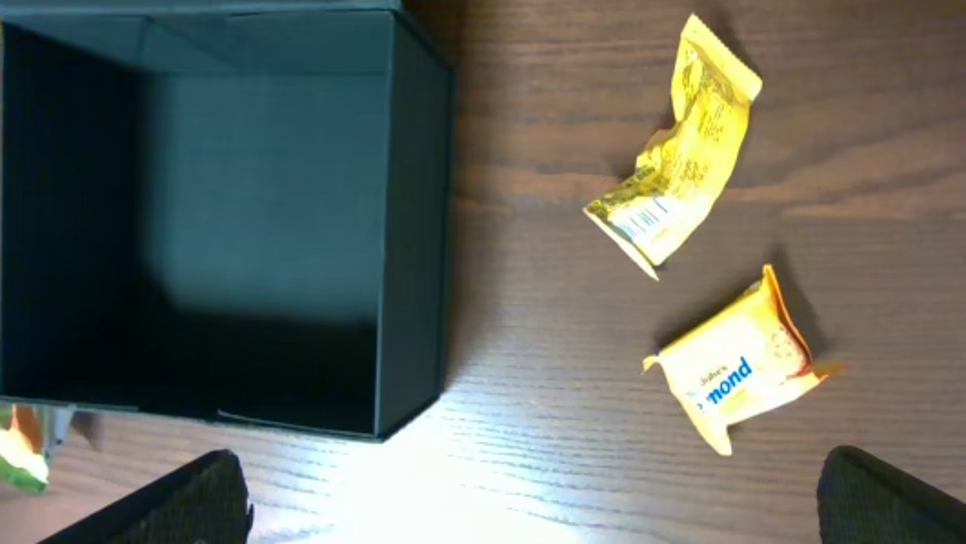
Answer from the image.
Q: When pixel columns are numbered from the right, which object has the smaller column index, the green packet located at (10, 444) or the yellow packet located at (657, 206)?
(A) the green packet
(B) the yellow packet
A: B
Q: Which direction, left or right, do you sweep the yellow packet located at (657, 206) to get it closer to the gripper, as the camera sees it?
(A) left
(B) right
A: A
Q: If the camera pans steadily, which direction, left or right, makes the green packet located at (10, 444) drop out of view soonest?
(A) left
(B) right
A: B
